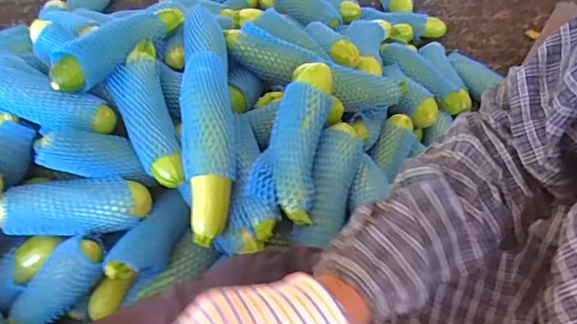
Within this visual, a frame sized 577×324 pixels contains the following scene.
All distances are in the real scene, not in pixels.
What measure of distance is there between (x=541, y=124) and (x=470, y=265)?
4.39 inches

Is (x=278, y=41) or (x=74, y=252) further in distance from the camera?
(x=278, y=41)

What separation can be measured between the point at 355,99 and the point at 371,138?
74mm

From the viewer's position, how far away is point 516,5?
50.58 inches

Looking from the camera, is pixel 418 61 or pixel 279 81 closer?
pixel 279 81

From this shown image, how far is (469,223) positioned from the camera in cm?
35.5

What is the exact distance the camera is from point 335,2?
1.164 m

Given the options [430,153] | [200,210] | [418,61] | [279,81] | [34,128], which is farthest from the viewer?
[418,61]

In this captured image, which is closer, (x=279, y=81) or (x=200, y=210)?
(x=200, y=210)

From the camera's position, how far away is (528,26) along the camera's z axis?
1.225m

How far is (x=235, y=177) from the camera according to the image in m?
0.645

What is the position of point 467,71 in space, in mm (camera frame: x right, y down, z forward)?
(376, -191, 1067)

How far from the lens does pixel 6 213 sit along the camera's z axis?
0.656m

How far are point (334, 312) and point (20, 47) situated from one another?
121.3cm

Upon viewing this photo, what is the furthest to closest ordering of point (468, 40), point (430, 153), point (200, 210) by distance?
point (468, 40) > point (200, 210) > point (430, 153)

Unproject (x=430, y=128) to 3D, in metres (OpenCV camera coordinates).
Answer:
(0.257, -0.062, 0.920)

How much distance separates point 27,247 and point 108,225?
4.42 inches

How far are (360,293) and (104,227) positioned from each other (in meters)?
0.452

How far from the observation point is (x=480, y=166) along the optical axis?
365 millimetres

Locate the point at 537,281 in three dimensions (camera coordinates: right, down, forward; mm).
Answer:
(213, 101, 432)

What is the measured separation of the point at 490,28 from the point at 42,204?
3.489ft

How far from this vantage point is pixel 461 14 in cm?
127.8

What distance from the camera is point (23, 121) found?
0.698 metres
